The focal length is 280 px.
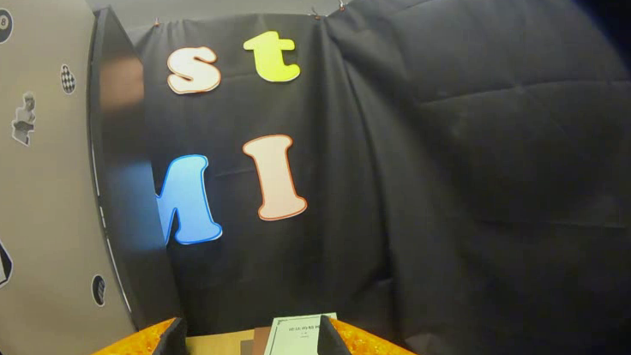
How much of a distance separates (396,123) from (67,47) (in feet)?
2.57

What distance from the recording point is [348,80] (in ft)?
3.03

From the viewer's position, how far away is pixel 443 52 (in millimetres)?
644

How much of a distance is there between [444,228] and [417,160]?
0.22 metres

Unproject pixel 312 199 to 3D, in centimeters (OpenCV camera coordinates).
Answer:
(-0.9, 7.9, 88.0)

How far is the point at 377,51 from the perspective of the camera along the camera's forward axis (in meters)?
0.81

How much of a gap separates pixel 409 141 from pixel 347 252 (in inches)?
17.11

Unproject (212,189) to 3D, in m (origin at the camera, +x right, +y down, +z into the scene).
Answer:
(-0.312, 0.037, 0.790)

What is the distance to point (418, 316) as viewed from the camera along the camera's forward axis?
0.69m

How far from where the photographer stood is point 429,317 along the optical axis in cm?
66.3

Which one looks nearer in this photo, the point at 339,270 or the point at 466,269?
the point at 466,269

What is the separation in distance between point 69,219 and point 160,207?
0.56 metres

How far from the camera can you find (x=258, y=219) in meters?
0.82

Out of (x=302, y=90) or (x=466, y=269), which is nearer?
(x=466, y=269)

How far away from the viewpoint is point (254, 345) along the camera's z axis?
547mm

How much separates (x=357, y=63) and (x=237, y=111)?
1.518 ft

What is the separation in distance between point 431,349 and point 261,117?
3.242ft

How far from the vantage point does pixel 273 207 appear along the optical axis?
844 millimetres

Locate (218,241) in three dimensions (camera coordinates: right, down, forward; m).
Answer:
(-0.292, 0.220, 0.773)

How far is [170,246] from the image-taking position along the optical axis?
0.71m
